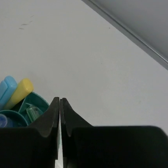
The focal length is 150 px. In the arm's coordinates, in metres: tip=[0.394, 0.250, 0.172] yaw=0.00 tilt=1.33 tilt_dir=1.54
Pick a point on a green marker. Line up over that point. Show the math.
Green marker: pixel (32, 112)
Spot straight below the gripper: (48, 131)
Error right in the picture ≈ -0.033 m
Error up in the picture ≈ 0.023 m
Picture right, in the arm's axes = (cos(yaw), sin(yaw)) = (cos(0.00), sin(0.00)) = (1.000, 0.000)
Picture up, in the arm's axes = (-sin(yaw), cos(yaw)) = (0.000, 1.000)
Move = error right * picture right + error up * picture up = -0.033 * (1.000, 0.000) + 0.023 * (0.000, 1.000) = (-0.033, 0.023) m
New position = tip + move = (0.394, 0.250) + (-0.033, 0.023) = (0.361, 0.273) m
Distance to move = sqrt((-0.033)^2 + 0.023^2) = 0.040 m
Lined up before moving (within 0.02 m)? 0.040 >= 0.02, so no
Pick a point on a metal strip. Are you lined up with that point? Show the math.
Metal strip: pixel (129, 34)
Spot straight below the gripper: (48, 131)
Error right in the picture ≈ 0.243 m
Error up in the picture ≈ 0.290 m
Picture right, in the arm's axes = (cos(yaw), sin(yaw)) = (cos(0.00), sin(0.00)) = (1.000, 0.000)
Picture up, in the arm's axes = (-sin(yaw), cos(yaw)) = (0.000, 1.000)
Move = error right * picture right + error up * picture up = 0.243 * (1.000, 0.000) + 0.290 * (0.000, 1.000) = (0.243, 0.290) m
New position = tip + move = (0.394, 0.250) + (0.243, 0.290) = (0.637, 0.540) m
Distance to move = sqrt(0.243^2 + 0.290^2) = 0.378 m
Lined up (within 0.02 m)? 0.378 >= 0.02, so no
